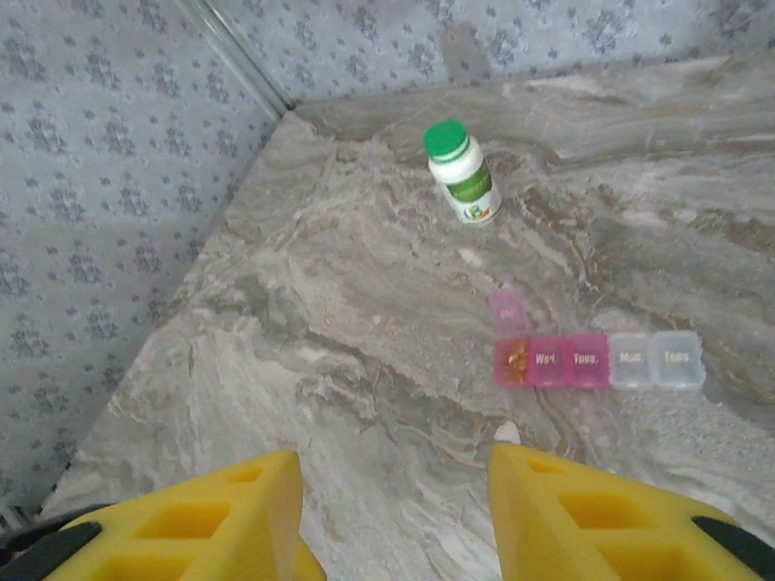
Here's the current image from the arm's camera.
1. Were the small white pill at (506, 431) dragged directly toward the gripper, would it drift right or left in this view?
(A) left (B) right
(A)
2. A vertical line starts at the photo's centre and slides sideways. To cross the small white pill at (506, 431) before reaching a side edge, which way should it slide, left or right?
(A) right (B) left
(A)
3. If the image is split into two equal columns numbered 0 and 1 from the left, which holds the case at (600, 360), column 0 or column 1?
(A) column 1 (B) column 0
(A)
